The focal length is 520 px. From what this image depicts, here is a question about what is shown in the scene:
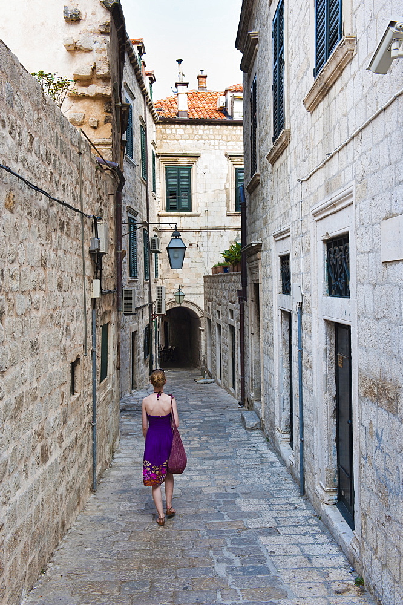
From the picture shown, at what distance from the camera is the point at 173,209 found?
2230 cm

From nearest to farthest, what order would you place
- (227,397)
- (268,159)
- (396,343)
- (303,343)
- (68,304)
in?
(396,343), (68,304), (303,343), (268,159), (227,397)

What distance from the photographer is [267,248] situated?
872 cm

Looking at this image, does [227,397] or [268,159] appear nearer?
[268,159]

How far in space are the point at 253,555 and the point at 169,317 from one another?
25.9 m

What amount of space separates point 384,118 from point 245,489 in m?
4.48

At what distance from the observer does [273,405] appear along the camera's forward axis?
8.03 metres

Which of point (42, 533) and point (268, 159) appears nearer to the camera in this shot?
point (42, 533)

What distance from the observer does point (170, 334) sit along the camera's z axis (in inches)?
1203

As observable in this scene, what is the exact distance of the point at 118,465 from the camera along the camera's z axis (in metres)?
7.26

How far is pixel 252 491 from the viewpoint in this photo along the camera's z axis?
6.06 metres

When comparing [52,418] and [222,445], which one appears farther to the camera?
[222,445]

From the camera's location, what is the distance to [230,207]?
893 inches

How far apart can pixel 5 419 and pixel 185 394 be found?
38.3 feet

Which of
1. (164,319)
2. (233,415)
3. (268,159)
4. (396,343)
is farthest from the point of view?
(164,319)

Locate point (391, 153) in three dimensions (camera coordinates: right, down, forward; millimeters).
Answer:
(1151, -902, 3143)

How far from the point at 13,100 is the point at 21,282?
1.22m

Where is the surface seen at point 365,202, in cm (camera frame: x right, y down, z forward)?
(115, -71, 365)

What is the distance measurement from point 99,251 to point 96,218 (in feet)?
1.47

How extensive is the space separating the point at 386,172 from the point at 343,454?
2.71m

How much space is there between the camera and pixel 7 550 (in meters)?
3.20

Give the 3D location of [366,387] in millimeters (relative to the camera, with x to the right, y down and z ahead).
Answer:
(1167, 602, 3666)

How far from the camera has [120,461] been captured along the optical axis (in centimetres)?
746
